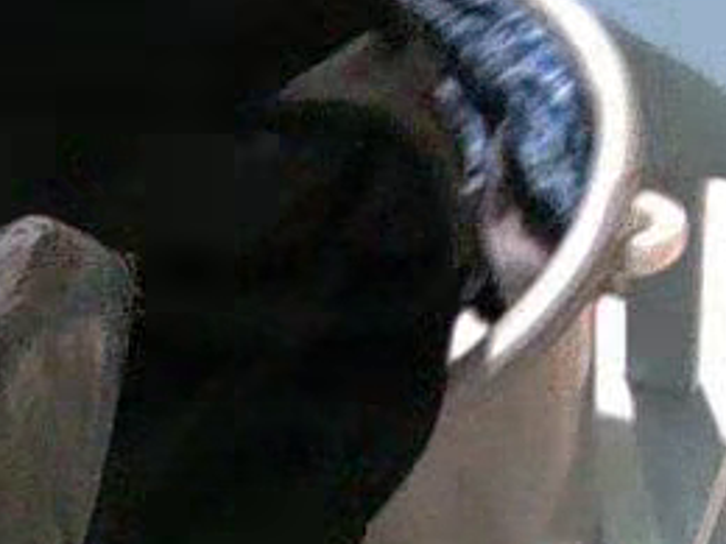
For this image, is the camera closer to the point at (621, 168) or not, when compared with the point at (26, 389)? Answer: No.
What distance separates the point at (668, 447) from the camera? Answer in inches. Answer: 26.7 inches.
Can you tell if the point at (635, 235) is closer to the camera than the point at (280, 486)? Answer: No.
Range to the point at (442, 364)? Answer in inches. Answer: 13.1 inches.
how far away is the point at (90, 263) from the camera in this shot
Answer in inches. Answer: 3.6 inches.
